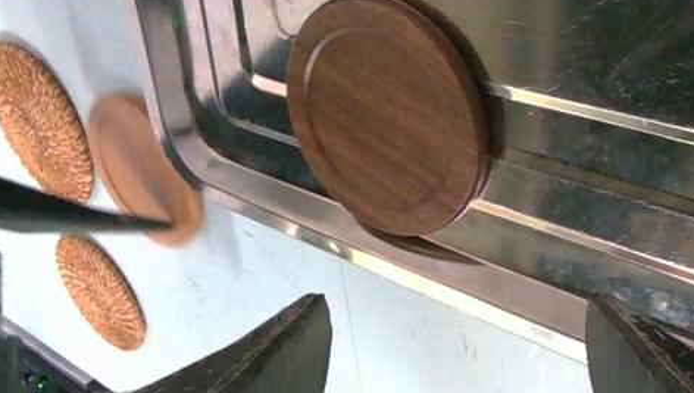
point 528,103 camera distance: 197 mm.
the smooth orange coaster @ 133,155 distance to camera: 374 mm.
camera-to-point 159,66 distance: 316 mm.
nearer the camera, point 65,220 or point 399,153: Point 399,153.
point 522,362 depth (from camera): 244 mm.
